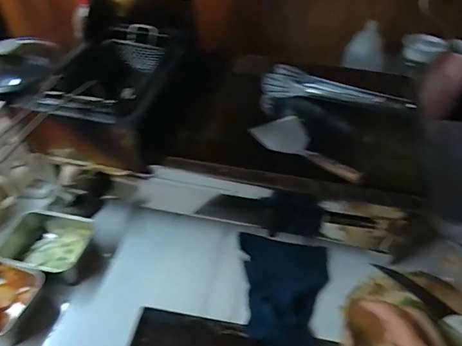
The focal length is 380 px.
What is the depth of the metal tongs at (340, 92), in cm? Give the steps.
Edge pixels: (260, 104), (412, 101)
Real size: about 29.0 cm
Size in pixels = sqrt((412 - 260)^2 + (104 - 101)^2) = 152 px
Depth = focal length * real size / size in pixels = 380 * 29.0 / 152 = 72.5 cm
